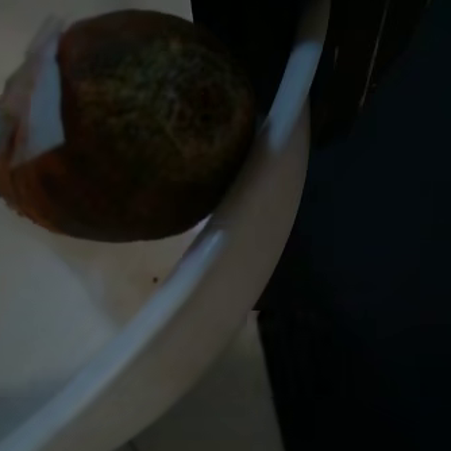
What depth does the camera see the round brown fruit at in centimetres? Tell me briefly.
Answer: Somewhere near 6.5 centimetres.
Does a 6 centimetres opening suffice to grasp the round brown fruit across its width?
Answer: yes
